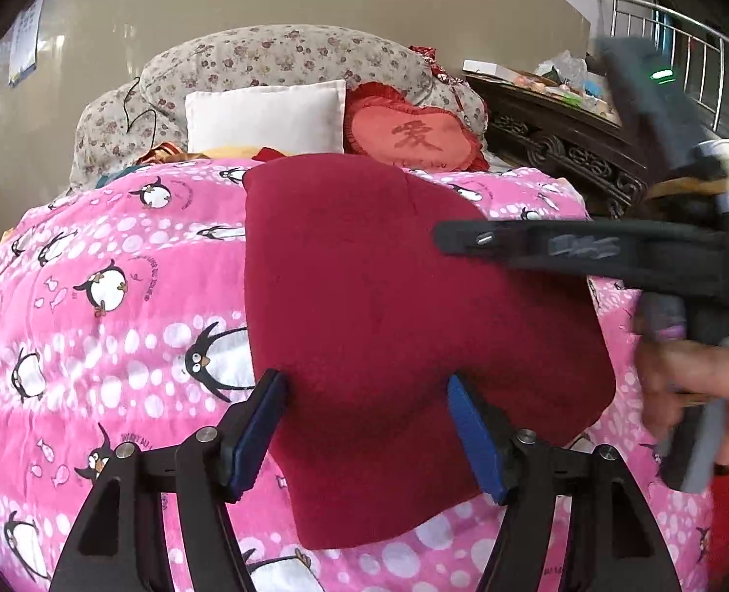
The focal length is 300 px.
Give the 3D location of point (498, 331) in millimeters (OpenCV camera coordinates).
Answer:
(64, 17, 133)

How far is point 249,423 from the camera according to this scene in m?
0.08

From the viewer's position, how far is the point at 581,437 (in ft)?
0.49

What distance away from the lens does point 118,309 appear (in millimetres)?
149

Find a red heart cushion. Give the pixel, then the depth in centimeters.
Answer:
[415,137], 68.6 centimeters

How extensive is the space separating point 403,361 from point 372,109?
79.0cm

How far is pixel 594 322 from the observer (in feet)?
0.47

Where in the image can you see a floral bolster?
(273, 59)

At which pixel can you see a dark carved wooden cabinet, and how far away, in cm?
(566,142), 75.7 cm

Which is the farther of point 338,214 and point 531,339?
point 338,214

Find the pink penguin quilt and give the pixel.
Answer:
(103, 327)

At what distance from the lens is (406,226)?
0.17 m

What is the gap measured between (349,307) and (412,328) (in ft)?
0.10

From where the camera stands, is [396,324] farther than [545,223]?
Yes

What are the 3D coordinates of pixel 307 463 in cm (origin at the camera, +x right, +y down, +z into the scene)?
(-2.3, 6.7, 10.6)

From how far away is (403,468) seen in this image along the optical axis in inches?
4.21

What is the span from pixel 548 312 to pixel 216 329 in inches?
7.56

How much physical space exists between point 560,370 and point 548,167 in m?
1.05

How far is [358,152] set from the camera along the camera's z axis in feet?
2.31

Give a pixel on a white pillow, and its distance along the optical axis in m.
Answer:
(266, 115), 0.566 m

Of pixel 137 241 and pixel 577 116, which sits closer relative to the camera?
pixel 137 241

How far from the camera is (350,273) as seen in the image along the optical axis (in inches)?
5.60

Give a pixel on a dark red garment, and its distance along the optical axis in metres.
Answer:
(371, 298), 0.136 metres
